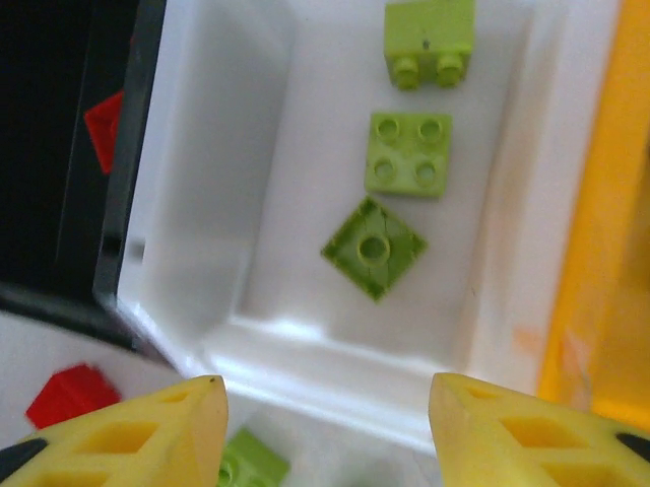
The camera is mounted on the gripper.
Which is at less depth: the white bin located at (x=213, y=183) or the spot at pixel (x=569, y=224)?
the spot at pixel (x=569, y=224)
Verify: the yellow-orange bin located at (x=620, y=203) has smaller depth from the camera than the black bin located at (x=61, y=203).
yep
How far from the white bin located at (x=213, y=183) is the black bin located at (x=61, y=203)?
133 millimeters
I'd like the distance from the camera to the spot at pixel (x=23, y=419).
237 millimeters
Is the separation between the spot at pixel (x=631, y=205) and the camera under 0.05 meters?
nope
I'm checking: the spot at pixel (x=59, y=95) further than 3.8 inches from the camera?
yep
